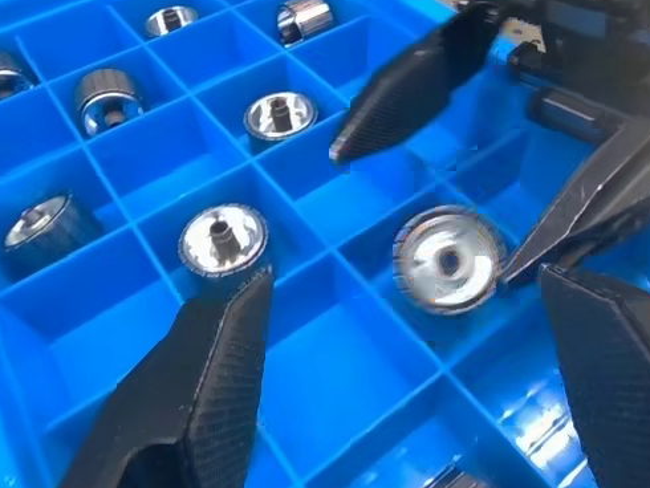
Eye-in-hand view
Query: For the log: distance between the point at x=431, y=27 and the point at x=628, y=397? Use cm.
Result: 20.4 centimeters
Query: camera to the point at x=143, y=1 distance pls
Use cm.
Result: 29.4 centimeters
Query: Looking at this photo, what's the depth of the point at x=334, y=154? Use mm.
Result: 171 millimeters
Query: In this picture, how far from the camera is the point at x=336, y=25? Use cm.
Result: 29.1 centimeters
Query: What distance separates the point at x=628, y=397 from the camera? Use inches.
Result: 2.8 inches
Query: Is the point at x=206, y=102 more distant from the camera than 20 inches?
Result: no
